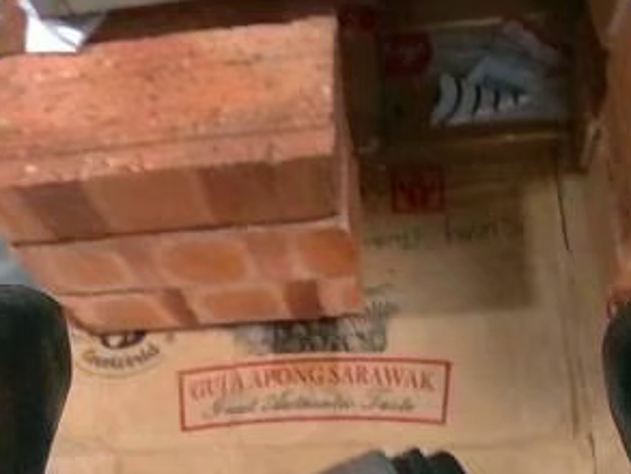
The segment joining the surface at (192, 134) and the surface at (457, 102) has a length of 0.272 m.
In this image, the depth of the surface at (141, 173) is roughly 0.438 m.
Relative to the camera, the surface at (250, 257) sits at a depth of 0.511 m.
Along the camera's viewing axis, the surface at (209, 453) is 0.553 m out.
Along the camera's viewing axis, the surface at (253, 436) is 0.555 m out.
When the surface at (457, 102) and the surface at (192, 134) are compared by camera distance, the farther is the surface at (457, 102).
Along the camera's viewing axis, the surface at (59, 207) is 0.465 m out.
